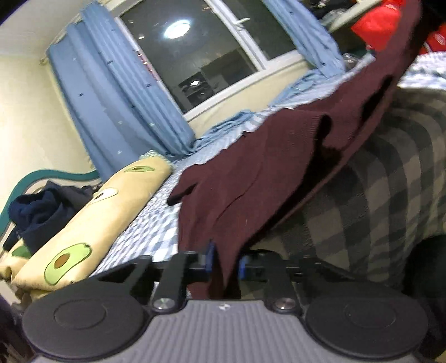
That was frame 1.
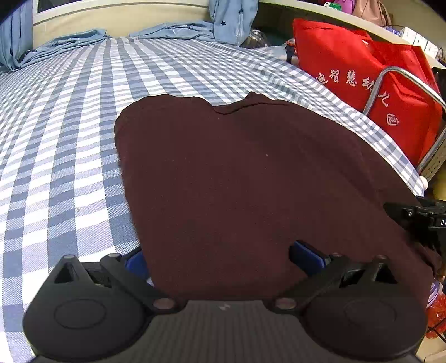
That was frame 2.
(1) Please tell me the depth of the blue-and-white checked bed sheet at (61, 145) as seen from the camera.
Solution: Roughly 0.200 m
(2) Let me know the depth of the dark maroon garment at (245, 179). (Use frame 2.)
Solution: Roughly 0.160 m
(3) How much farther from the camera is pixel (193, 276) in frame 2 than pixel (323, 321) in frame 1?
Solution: 0.062 m
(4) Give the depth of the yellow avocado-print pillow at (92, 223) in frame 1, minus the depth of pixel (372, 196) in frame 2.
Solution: 0.302 m
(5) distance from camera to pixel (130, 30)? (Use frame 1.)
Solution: Roughly 1.382 m
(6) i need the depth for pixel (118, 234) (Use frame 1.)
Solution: Roughly 0.535 m
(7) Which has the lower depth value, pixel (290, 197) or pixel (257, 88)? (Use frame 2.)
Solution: Pixel (290, 197)
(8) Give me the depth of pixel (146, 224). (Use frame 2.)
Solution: Roughly 0.123 m
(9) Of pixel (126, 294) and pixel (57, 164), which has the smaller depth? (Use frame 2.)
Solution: Pixel (126, 294)
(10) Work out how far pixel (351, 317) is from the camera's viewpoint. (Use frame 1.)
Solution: Roughly 0.045 m
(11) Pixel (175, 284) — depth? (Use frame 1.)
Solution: Roughly 0.071 m
